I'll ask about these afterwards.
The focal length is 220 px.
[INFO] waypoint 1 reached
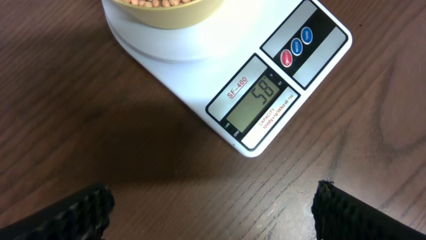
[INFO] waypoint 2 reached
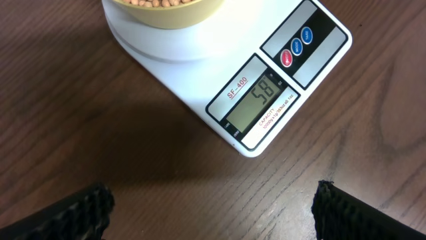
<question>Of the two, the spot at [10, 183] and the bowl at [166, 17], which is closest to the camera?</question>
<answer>the bowl at [166, 17]</answer>
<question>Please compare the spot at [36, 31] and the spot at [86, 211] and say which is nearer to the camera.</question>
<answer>the spot at [86, 211]</answer>
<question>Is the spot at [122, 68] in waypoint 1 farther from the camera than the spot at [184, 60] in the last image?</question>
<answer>yes</answer>
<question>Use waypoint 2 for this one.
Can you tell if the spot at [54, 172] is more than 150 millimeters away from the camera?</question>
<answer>yes</answer>
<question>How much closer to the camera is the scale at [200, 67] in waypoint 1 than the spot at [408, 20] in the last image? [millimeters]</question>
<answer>30 millimeters</answer>
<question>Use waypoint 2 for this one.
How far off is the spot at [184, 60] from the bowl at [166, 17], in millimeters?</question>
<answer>approx. 44 millimeters</answer>
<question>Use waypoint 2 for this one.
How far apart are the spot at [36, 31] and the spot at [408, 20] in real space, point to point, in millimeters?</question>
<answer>approx. 375 millimeters</answer>
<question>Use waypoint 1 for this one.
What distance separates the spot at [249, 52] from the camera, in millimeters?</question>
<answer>approx. 189 millimeters</answer>
